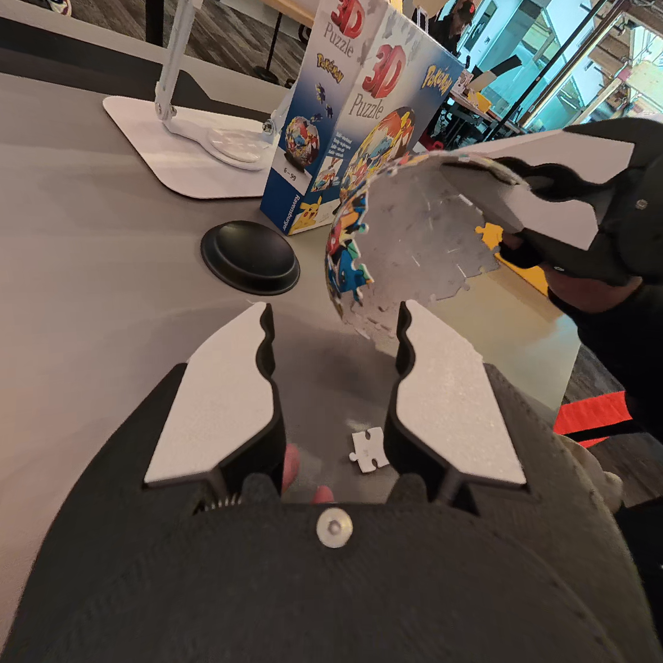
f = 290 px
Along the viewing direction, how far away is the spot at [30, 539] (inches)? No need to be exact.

5 inches

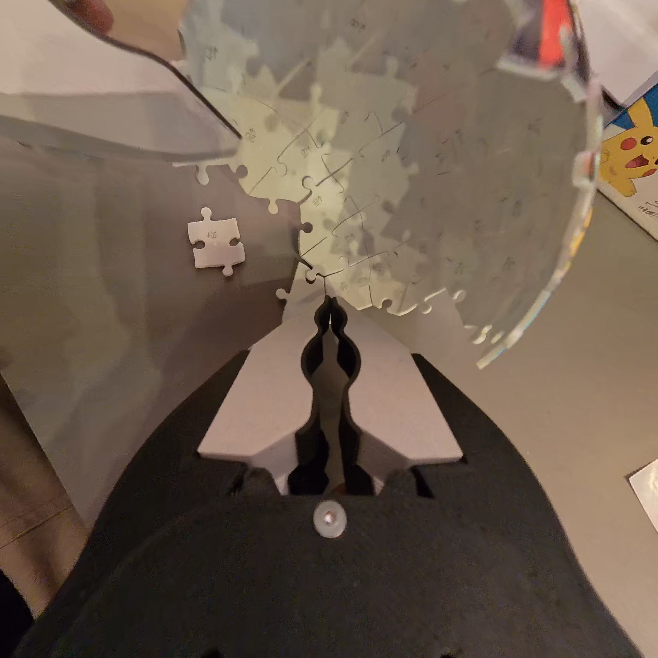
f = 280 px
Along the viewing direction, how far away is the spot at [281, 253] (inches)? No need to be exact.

6 inches

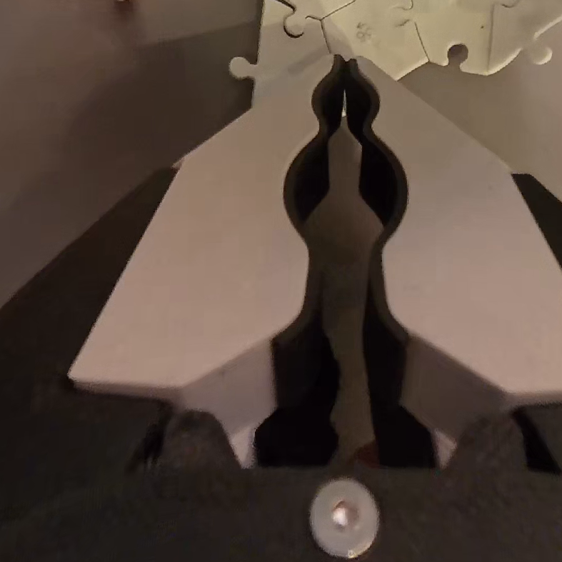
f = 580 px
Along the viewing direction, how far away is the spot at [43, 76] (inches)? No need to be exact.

6 inches

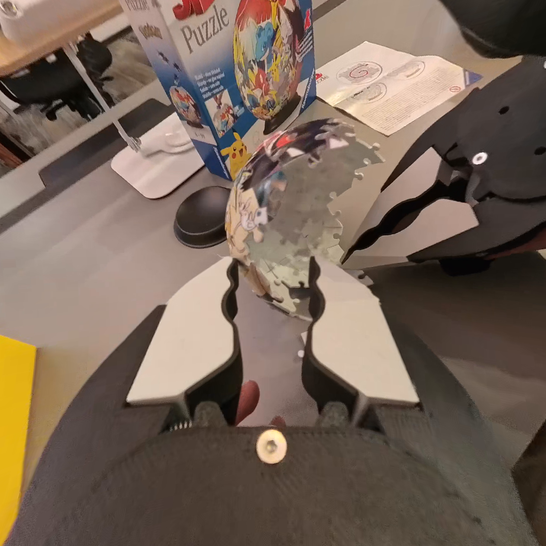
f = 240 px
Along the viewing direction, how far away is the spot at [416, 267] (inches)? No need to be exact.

8 inches

